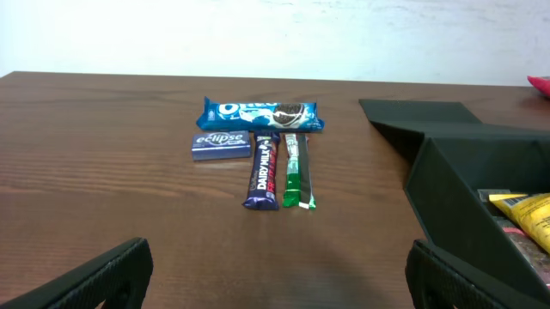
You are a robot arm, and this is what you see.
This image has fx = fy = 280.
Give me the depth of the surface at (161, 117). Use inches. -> 18.6 inches.
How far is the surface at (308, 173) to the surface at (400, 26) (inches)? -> 16.8 inches.
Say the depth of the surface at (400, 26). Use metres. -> 0.571 metres.
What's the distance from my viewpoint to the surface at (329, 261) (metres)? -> 0.270 metres.
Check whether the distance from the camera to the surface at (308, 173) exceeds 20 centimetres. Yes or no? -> Yes.
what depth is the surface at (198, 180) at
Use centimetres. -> 35.3 centimetres.
